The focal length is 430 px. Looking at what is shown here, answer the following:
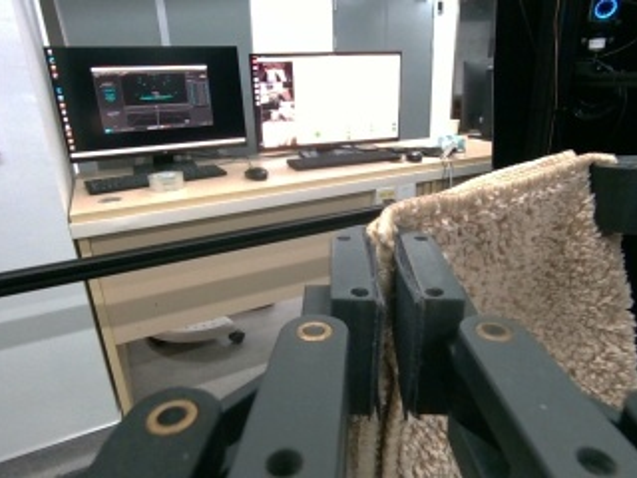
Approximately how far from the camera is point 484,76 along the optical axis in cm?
220.4

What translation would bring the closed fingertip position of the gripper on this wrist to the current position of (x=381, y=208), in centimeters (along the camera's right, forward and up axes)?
(15.8, 105.9, 9.1)

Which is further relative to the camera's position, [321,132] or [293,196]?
[321,132]

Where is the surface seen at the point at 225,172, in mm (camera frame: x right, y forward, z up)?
(-318, 1512, 231)

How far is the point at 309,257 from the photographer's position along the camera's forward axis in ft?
4.982

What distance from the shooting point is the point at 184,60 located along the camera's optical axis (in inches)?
58.95

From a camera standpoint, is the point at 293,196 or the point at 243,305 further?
the point at 243,305

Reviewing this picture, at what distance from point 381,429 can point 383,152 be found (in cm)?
169.3

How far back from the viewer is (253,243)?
40.52 inches

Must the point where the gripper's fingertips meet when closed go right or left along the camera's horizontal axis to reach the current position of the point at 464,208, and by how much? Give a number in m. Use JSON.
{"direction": "right", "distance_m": 0.032}

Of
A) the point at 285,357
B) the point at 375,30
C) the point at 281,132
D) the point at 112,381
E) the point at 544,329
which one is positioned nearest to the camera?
the point at 285,357

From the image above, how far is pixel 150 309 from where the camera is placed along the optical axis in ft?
4.328

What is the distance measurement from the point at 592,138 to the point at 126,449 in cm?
159.4

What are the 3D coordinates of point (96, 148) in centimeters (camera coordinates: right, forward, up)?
(-73.6, 146.1, 30.1)

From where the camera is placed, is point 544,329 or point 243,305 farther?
point 243,305

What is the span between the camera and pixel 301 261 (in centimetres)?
150.6

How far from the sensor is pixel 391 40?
393.1cm

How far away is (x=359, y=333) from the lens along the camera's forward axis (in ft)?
0.263

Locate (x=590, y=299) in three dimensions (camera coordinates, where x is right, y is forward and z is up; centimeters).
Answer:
(10.6, 16.4, -2.4)

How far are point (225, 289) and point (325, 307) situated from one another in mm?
1368

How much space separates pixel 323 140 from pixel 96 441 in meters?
1.293

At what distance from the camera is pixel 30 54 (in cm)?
108.1

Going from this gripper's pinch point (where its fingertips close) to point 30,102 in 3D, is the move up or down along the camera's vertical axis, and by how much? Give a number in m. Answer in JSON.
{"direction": "up", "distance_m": 0.324}

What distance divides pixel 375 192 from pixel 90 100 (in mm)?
976

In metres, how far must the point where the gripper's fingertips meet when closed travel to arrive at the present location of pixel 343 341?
0.047

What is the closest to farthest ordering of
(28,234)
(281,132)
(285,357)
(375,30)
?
(285,357) < (28,234) < (281,132) < (375,30)

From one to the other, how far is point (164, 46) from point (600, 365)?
159.7 cm
